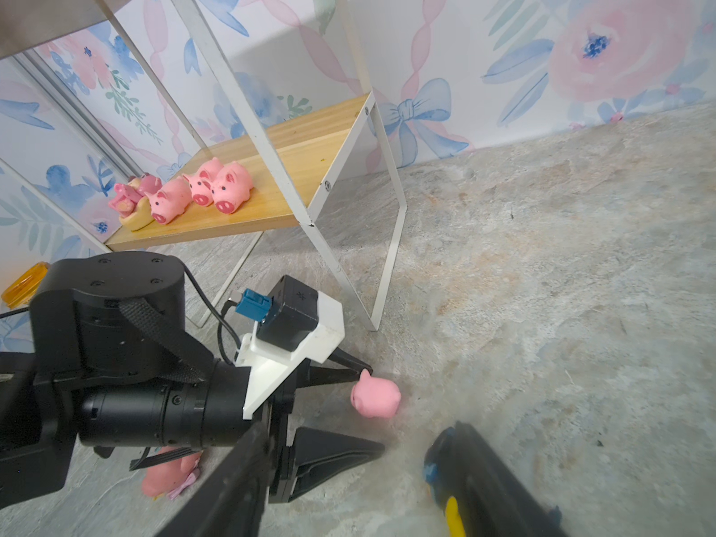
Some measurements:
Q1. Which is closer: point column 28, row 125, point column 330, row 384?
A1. point column 330, row 384

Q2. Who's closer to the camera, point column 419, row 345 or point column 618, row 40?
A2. point column 419, row 345

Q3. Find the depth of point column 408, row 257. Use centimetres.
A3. 38.4 cm

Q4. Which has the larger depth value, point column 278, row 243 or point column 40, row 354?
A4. point column 278, row 243

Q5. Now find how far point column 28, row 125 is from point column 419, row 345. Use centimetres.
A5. 85.2 cm

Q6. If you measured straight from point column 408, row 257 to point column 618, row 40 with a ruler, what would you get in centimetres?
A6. 37.0 cm

